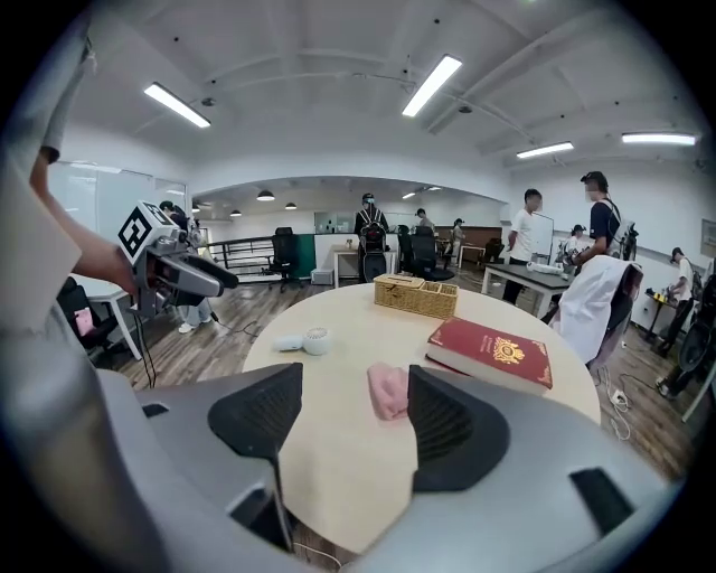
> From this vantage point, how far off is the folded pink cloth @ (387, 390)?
26.4 cm
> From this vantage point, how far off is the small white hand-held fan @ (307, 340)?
38.8 cm
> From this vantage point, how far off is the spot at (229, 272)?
26.2 cm
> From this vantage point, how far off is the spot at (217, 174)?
263.9 cm
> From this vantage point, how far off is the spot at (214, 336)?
159.1 cm
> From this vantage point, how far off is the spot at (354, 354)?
39.4 cm
